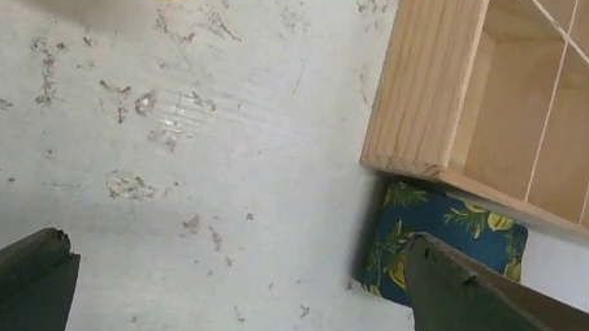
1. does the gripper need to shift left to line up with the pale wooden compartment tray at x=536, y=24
No
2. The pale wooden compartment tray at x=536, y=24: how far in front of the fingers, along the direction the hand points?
206 mm
